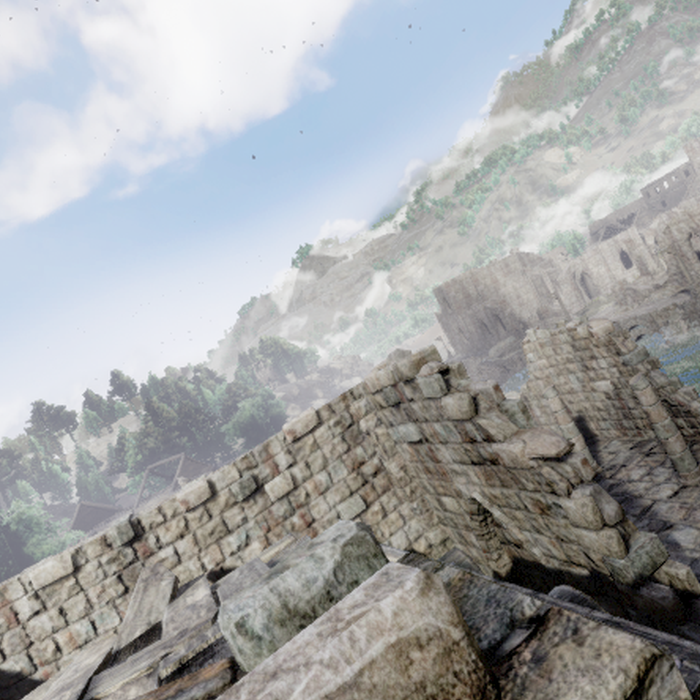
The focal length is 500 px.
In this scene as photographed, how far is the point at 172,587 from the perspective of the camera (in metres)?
8.11

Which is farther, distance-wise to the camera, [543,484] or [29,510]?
[29,510]

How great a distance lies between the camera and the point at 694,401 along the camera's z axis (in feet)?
52.6

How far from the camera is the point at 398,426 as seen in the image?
418 inches

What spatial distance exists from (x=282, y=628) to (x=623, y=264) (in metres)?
80.9

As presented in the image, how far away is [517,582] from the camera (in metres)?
9.76

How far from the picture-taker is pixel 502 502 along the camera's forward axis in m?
8.42

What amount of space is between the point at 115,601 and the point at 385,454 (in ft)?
19.1

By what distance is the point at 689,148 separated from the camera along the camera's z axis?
58059 mm

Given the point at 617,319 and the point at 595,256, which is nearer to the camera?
the point at 617,319

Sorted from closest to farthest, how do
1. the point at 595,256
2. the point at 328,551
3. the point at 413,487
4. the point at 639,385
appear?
the point at 328,551, the point at 413,487, the point at 639,385, the point at 595,256

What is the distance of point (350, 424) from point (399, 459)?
134 centimetres

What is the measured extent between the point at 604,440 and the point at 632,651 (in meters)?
20.5

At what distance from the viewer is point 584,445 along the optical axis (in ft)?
56.1

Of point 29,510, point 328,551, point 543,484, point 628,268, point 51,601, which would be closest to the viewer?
point 328,551

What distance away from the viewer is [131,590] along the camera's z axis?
9.54 m

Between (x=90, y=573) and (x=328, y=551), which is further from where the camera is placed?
(x=90, y=573)

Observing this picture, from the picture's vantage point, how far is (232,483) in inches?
410

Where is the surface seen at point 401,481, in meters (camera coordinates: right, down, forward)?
(1.16, 2.93, 11.26)

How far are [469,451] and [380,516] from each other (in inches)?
140

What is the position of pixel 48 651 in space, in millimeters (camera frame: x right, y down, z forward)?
(-5188, 5207, 9027)

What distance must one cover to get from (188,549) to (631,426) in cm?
1578

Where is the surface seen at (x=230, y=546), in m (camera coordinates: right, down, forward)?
(-2.34, 3.89, 10.19)
